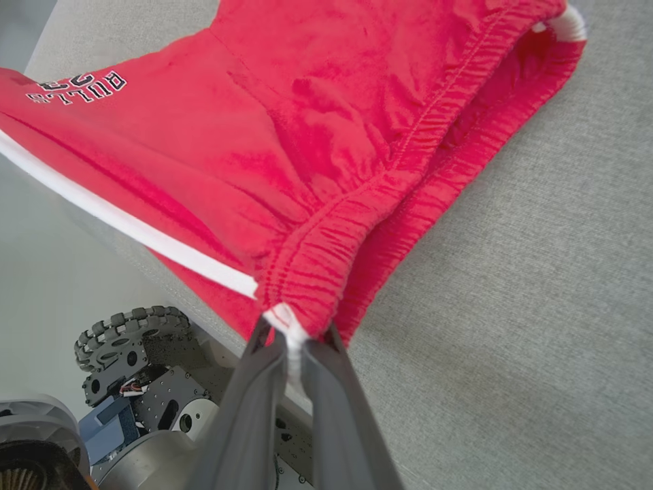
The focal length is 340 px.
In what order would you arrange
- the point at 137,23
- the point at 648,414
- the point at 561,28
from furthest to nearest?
the point at 137,23, the point at 561,28, the point at 648,414

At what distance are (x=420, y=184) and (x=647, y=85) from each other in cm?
11.0

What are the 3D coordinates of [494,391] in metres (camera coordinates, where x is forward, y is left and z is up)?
(0.164, -0.081, -0.071)

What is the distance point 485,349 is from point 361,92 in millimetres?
146

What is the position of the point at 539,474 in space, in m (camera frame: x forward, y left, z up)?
(0.153, -0.098, -0.105)

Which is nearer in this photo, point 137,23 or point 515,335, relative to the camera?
point 515,335

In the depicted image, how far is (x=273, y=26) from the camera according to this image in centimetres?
22.0

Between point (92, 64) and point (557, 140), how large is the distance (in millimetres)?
412

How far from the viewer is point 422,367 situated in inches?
6.97

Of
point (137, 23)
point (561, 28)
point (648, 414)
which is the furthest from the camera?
point (137, 23)

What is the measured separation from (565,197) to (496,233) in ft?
0.106

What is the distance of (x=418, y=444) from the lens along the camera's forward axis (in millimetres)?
173

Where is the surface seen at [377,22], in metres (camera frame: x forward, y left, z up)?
(0.197, -0.027, 0.122)

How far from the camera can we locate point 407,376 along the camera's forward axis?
0.179 meters

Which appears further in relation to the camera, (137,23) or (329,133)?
(137,23)

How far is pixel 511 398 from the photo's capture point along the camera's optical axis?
16.2cm

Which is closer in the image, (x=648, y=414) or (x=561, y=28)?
(x=648, y=414)

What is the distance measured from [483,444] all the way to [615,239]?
0.365 feet

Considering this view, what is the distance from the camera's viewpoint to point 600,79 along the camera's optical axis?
173 millimetres

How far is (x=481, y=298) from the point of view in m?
0.172

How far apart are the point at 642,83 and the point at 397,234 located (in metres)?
0.131

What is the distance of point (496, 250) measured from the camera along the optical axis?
6.82 inches

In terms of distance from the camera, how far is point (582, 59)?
178 mm
